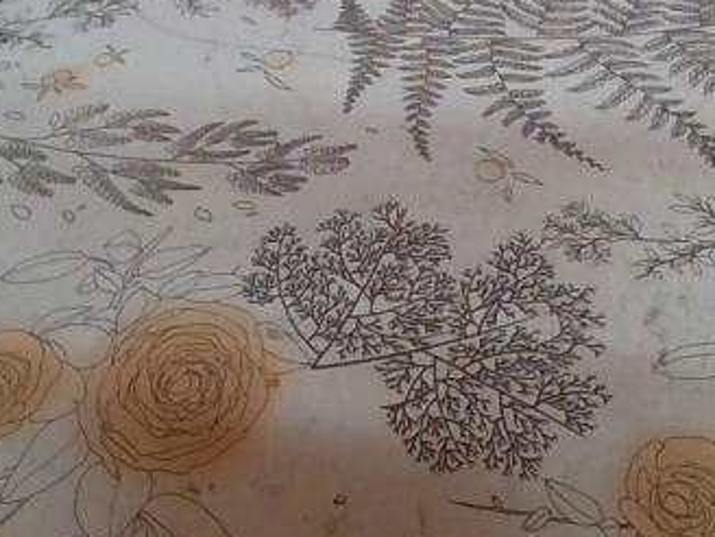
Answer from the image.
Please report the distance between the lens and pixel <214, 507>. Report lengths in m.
About 0.169 m from the camera.
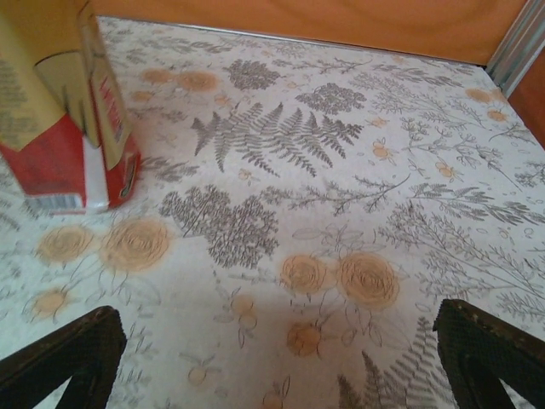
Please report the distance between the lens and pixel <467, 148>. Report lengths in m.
About 0.311 m from the camera.
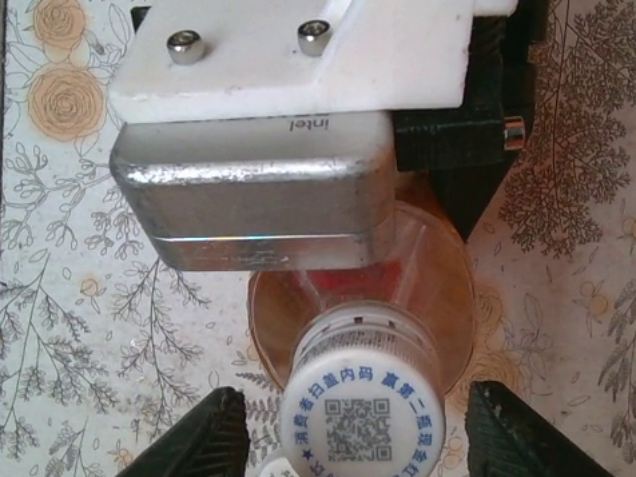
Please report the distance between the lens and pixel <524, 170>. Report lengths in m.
About 0.272 m from the camera.
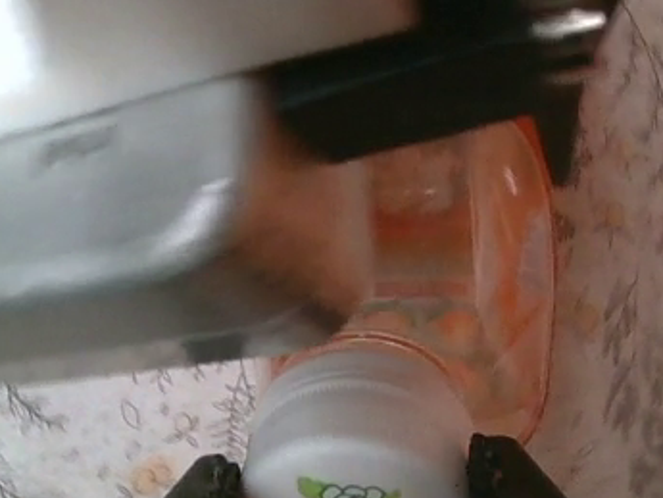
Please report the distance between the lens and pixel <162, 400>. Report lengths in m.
About 0.272 m from the camera.
